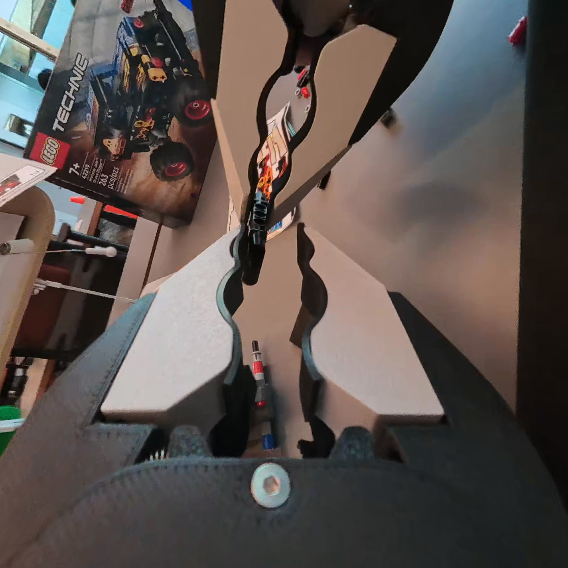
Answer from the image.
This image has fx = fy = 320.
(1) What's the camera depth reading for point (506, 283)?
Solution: approximately 14.2 cm
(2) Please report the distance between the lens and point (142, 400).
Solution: approximately 6.6 cm
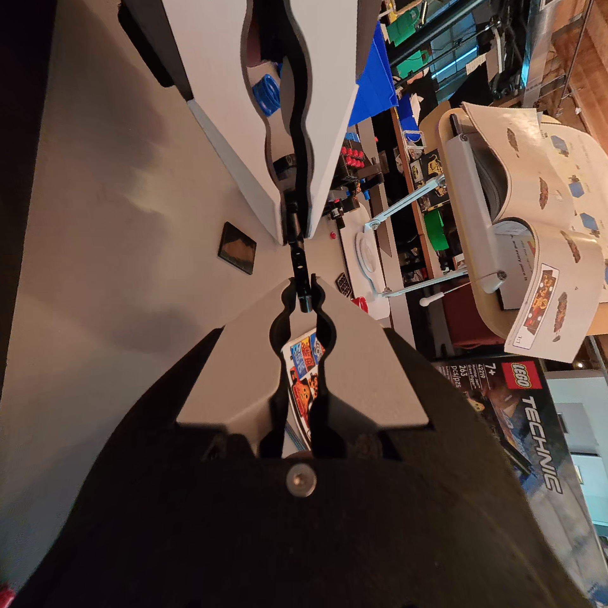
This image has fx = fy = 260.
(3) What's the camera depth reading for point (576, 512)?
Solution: approximately 24.1 cm
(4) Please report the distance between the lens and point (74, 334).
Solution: approximately 11.3 cm
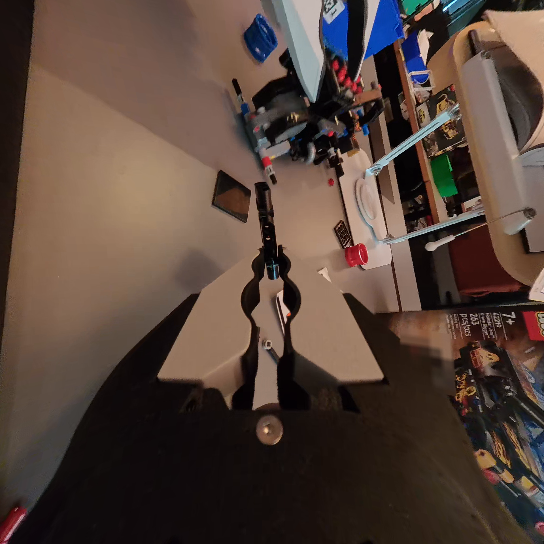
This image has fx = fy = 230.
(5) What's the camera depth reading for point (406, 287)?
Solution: approximately 50.5 cm
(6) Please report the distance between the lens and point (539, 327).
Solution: approximately 23.4 cm
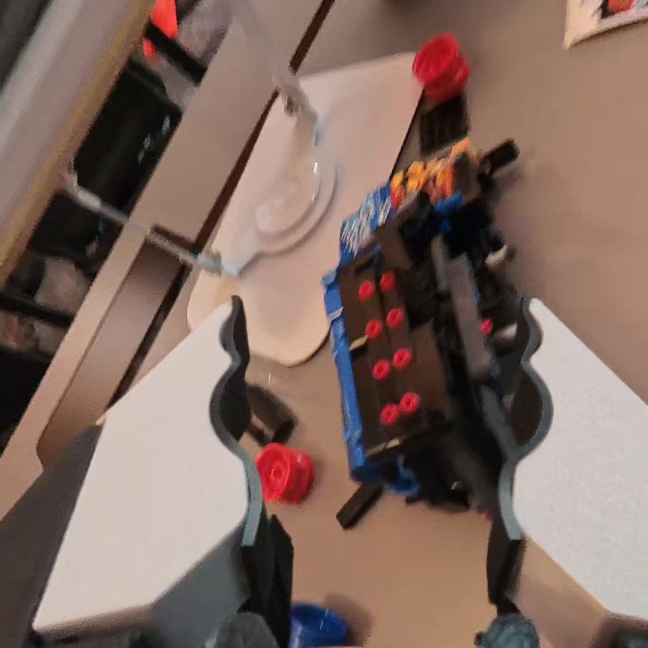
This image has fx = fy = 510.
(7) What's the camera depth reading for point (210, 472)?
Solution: approximately 8.1 cm
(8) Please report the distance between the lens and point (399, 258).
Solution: approximately 17.6 cm
